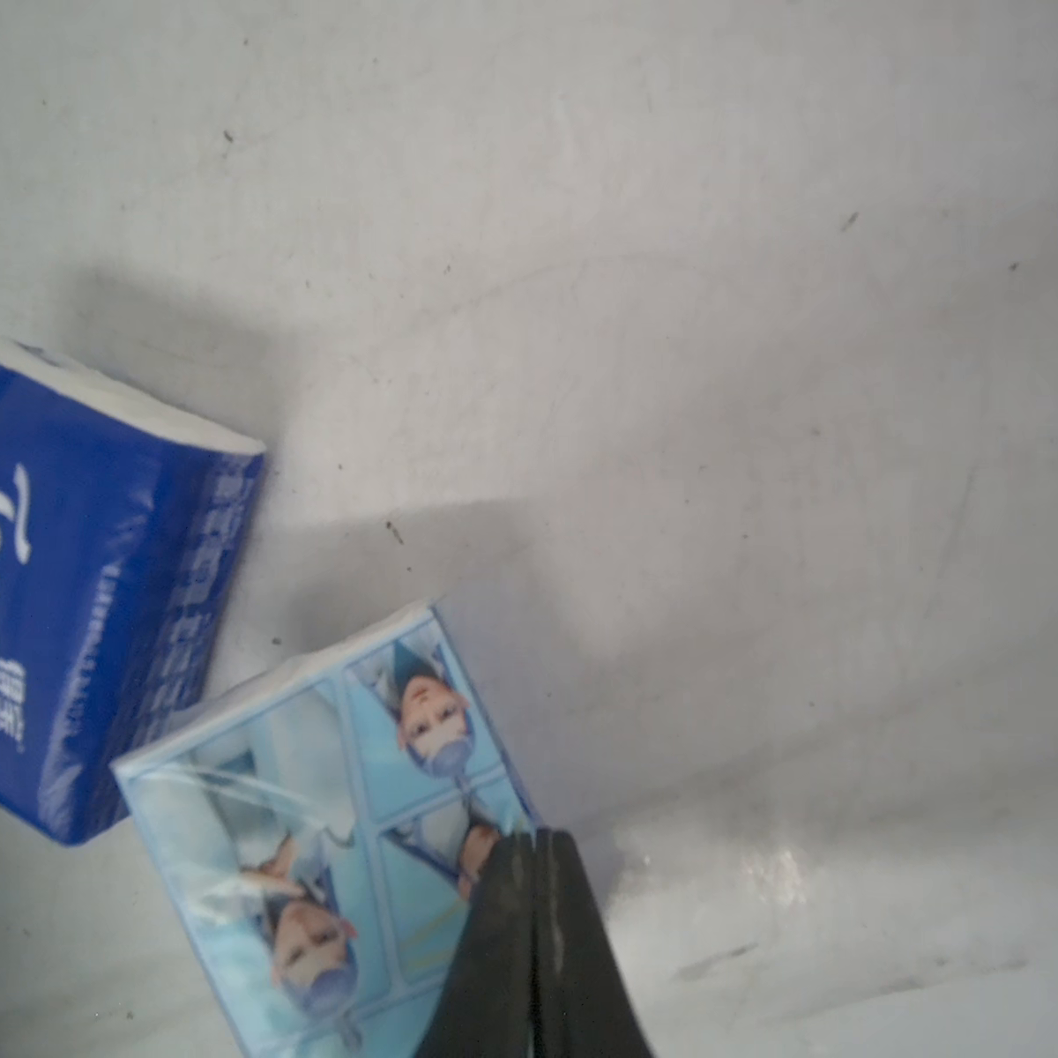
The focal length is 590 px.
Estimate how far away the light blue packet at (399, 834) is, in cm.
8.0
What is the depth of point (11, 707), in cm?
10.3
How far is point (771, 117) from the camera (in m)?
0.10
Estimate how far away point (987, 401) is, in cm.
9.8
